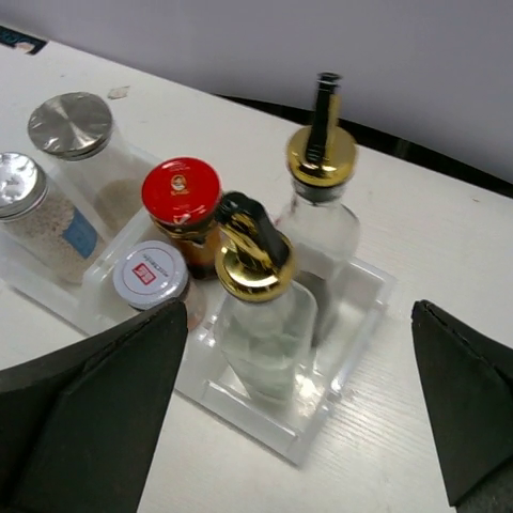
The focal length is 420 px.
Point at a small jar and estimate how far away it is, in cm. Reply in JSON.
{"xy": [151, 275], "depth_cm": 35.6}
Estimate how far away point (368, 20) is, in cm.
44.5
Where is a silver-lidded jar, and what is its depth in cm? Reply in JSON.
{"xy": [18, 198], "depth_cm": 32.3}
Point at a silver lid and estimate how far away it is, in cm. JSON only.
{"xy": [71, 127], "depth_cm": 35.1}
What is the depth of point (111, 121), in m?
0.358
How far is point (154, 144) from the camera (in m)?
0.542
